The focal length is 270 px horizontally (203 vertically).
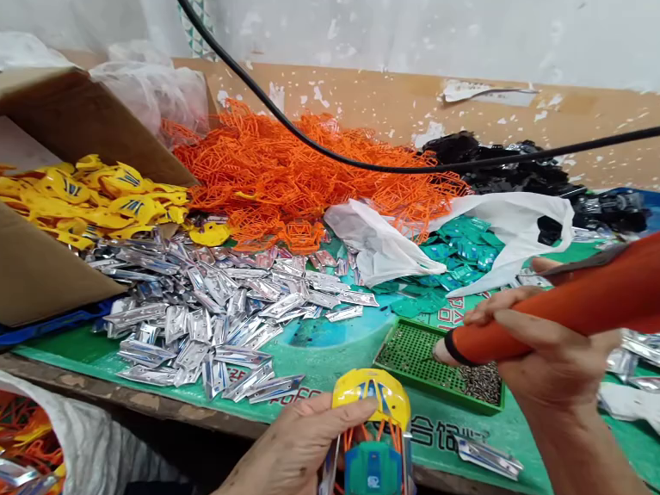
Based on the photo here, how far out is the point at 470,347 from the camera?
0.654 ft

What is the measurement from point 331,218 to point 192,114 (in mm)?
427

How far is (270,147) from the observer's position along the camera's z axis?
614mm

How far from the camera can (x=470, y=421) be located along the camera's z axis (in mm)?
251

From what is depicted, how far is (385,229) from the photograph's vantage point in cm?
42.7

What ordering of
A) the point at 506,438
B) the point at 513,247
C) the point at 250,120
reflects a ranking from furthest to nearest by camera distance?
the point at 250,120 → the point at 513,247 → the point at 506,438

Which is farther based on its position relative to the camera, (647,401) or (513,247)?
(513,247)

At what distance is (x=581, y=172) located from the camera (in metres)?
0.720

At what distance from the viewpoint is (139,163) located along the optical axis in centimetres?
52.9

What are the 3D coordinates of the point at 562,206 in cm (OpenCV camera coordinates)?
(38.0, -8.9, 41.8)

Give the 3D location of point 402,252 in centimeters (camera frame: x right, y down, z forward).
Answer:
(11.0, 1.1, 39.8)

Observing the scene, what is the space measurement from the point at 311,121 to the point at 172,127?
31.7 centimetres

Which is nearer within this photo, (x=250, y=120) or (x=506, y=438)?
(x=506, y=438)

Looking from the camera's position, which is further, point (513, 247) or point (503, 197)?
point (503, 197)

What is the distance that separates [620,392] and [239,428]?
16.36 inches

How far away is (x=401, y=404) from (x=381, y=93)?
2.913 ft

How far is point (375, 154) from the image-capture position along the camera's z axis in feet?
1.908

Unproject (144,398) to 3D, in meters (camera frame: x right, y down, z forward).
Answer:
(-0.183, 0.200, 0.276)

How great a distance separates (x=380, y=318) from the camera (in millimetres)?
372

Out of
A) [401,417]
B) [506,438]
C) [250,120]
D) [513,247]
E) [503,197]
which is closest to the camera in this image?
[401,417]

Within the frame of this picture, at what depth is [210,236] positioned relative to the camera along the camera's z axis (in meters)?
0.542

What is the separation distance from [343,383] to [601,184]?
995 mm

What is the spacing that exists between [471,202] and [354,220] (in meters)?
0.220
